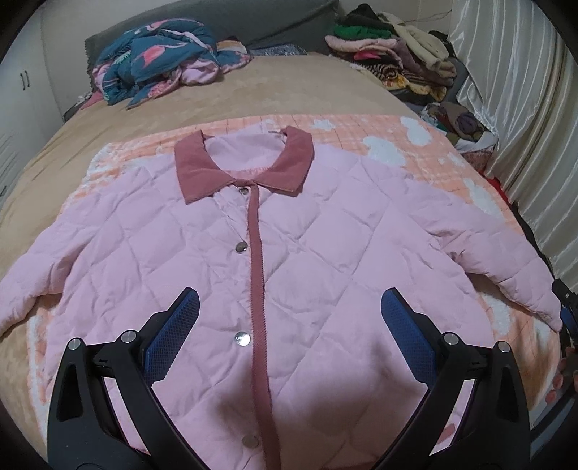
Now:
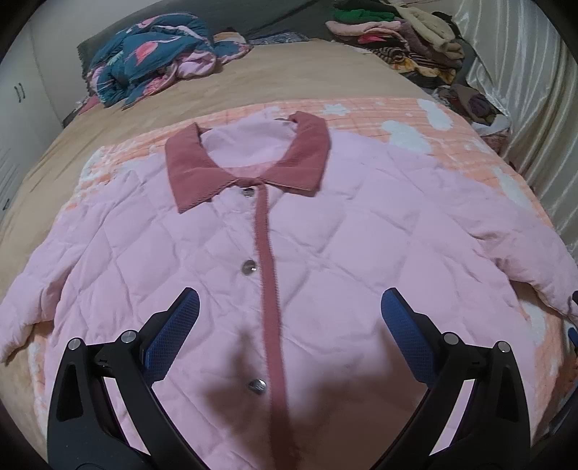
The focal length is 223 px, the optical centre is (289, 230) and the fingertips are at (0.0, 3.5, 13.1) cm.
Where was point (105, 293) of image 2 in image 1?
[117, 265]
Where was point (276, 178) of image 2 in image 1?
[266, 180]
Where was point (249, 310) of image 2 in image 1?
[240, 278]
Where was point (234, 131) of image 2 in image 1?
[234, 139]
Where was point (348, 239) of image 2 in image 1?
[321, 230]
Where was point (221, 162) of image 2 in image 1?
[222, 165]
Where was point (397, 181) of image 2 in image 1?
[367, 188]
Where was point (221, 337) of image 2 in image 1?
[217, 298]
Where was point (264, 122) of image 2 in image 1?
[259, 134]
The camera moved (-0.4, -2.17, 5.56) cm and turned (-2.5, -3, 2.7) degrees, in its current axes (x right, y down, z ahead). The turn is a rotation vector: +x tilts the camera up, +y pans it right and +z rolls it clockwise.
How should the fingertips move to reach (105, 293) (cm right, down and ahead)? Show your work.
Match in image 1: (117, 265)
Lens distortion: too large to triangulate
Estimated depth ≈ 16.7 cm
Right of the camera ≈ -19.2 cm
Down from the camera ≈ 6.5 cm
From the fingertips = (right, down, depth) − fingertips = (-19.2, 6.5, 16.7) − (0.0, 3.5, 13.1) = (-19.2, 3.0, 3.6) cm
Between the fingers? no
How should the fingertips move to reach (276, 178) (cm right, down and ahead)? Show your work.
Match in image 1: (266, 180)
Lens distortion: small
With the camera's turn undone = (266, 180) rotated by (2.5, 3, -2.7) degrees = (275, 171)
Shift in y = 171 − 178 = -7 px, too small to triangulate
Estimated depth ≈ 24.5 cm
Right of the camera ≈ -1.4 cm
Down from the camera ≈ -5.9 cm
From the fingertips = (right, down, depth) − fingertips = (-1.4, -5.9, 24.5) − (0.0, 3.5, 13.1) = (-1.4, -9.4, 11.4) cm
Between the fingers? no
